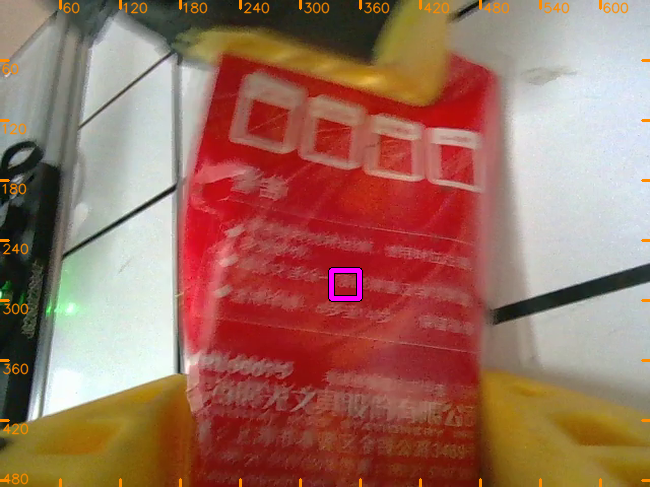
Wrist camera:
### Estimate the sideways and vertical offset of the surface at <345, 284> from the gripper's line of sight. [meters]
0.002 m to the right, 0.027 m up

